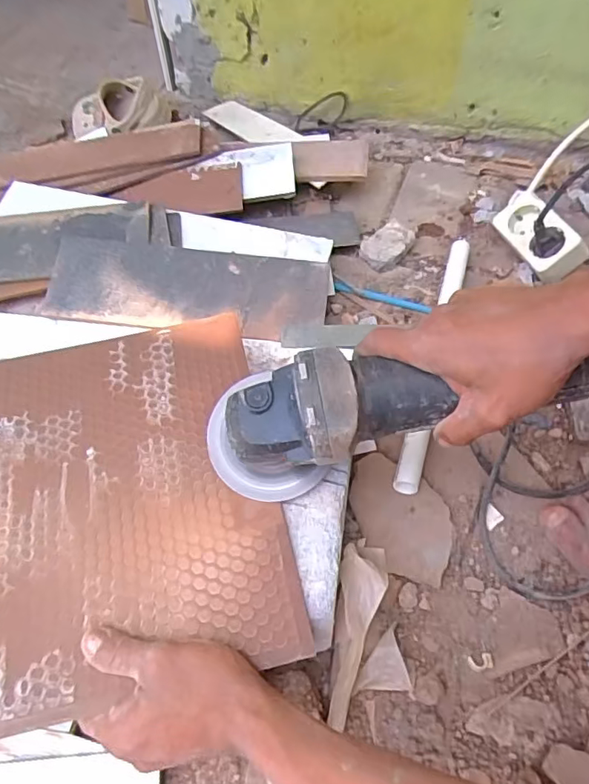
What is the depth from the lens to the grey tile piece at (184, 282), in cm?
58.4
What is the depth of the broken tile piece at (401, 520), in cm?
48.0
